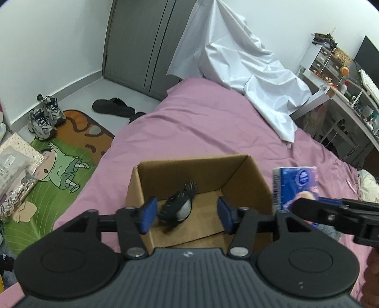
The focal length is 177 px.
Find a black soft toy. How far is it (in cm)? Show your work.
Location: (180, 204)
Opposite edges: (170, 196), (191, 211)
Size in pixels = √((191 − 170)² + (211 − 196)²) = 26 px
Real size ≈ 3.3 cm
Distance from the camera = focal length × real size ÷ size in pixels = 177 × 3.3 ÷ 26 = 22.5 cm
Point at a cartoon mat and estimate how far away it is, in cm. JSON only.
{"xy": [59, 163], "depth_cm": 68.2}
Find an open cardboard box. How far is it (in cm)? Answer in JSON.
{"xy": [249, 175], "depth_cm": 23.4}
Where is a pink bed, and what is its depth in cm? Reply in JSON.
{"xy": [212, 123], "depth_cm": 42.5}
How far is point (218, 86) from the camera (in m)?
0.577
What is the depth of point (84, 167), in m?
0.725
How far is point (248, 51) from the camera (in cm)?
70.0
